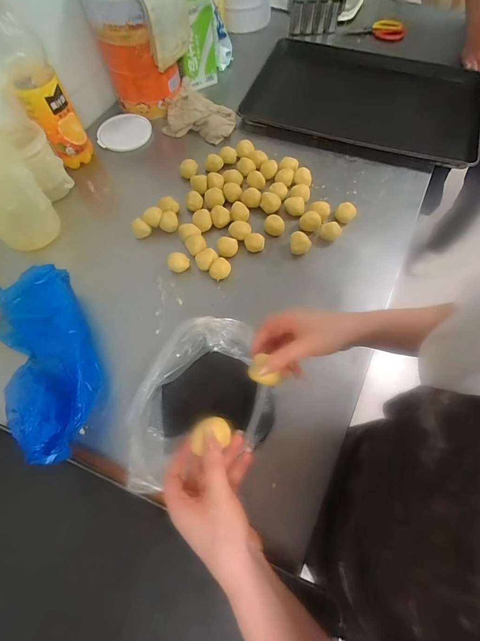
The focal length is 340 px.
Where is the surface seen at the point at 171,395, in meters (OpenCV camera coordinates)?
(-0.106, 0.117, 0.537)

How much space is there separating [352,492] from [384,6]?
174.6cm

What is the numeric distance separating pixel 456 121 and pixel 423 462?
53.96 inches

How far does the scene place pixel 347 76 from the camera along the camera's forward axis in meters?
1.085

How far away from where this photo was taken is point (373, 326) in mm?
398

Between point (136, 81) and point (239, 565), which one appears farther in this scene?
point (136, 81)

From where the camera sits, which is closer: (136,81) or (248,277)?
(248,277)

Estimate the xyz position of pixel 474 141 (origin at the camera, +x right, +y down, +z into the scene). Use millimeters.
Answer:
(849, -647, 1174)

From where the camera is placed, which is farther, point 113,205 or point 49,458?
point 113,205

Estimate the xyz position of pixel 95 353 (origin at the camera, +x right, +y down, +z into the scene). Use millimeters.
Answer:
(-252, 57, 605)

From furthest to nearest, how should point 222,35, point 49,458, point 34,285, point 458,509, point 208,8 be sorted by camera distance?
point 222,35 → point 208,8 → point 34,285 → point 49,458 → point 458,509

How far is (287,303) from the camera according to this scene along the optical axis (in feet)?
2.247

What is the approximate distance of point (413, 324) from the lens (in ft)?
1.264

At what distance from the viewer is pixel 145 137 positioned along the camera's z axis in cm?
85.5

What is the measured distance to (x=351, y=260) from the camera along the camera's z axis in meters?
0.681

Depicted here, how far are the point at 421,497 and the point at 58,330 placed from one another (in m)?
0.567

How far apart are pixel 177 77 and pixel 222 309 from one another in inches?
25.10

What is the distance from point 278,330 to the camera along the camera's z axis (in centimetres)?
43.8

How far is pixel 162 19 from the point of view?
70.8cm

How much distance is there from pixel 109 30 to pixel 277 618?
3.361 ft

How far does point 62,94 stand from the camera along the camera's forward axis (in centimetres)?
69.7

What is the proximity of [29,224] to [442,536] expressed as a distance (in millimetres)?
752

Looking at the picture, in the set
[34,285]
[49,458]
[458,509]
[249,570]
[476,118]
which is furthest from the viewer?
[476,118]
